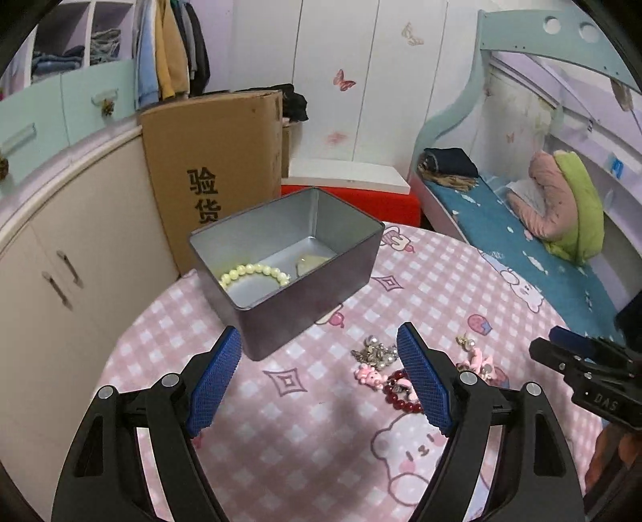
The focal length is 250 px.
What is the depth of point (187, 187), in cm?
73.9
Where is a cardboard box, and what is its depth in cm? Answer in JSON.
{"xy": [217, 169], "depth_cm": 70.1}
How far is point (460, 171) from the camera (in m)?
1.145
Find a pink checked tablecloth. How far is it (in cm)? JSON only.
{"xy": [321, 442], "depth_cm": 13.8}
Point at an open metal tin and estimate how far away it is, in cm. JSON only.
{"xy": [321, 281], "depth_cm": 17.7}
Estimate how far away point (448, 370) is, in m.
0.075
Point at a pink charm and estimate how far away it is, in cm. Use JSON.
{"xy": [367, 376], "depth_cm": 17.3}
